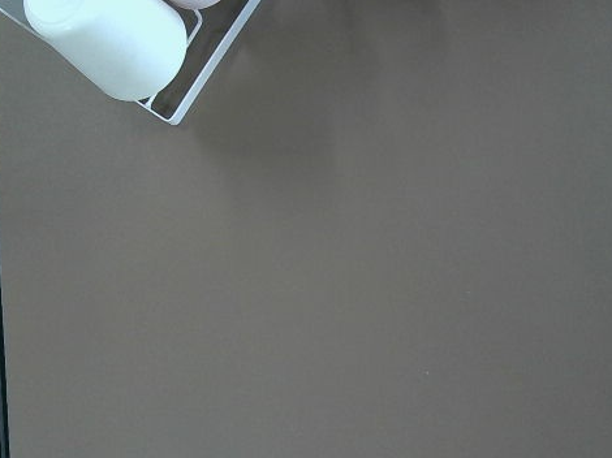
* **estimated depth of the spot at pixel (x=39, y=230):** 509 mm
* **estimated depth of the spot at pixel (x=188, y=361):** 473 mm
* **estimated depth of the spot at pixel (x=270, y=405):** 458 mm
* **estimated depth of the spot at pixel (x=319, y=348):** 454 mm
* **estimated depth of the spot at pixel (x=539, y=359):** 424 mm
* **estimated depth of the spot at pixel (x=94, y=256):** 497 mm
